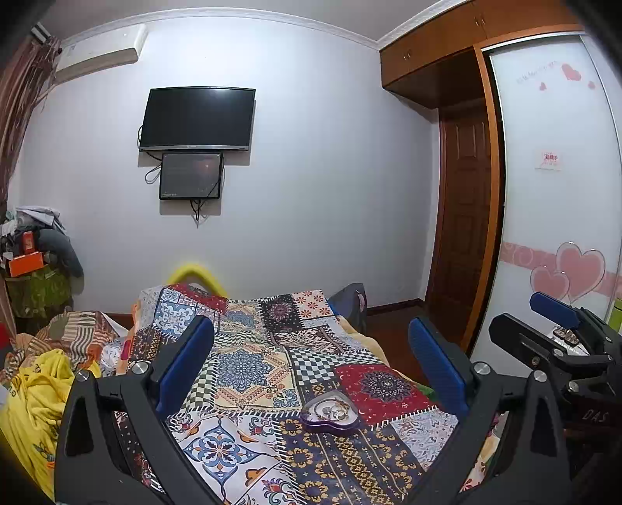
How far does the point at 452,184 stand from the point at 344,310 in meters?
1.477

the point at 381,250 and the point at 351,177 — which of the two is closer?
the point at 351,177

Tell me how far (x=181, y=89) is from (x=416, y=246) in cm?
230.8

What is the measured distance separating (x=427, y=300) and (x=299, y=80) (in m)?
2.262

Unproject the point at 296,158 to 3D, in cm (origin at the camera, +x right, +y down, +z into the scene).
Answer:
(-10.0, -62.8, 154.4)

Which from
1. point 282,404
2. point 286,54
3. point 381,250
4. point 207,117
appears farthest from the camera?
point 381,250

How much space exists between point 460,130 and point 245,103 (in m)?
1.817

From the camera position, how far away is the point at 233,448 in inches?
9.84

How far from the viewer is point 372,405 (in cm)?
38.1

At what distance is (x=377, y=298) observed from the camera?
6.768ft

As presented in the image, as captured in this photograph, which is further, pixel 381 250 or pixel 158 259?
pixel 381 250

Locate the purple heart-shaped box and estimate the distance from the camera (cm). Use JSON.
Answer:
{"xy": [329, 415], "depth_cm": 34.5}

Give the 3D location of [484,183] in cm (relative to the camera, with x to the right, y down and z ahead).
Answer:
(139.8, -53.9, 151.1)

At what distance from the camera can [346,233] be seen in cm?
180.2

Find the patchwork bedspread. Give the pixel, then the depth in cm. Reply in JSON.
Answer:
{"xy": [249, 369], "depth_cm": 46.5}

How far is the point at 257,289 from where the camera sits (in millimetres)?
1632

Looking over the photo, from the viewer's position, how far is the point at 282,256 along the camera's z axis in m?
1.648

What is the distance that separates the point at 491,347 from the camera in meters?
0.941

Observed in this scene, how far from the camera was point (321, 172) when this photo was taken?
163.0 cm
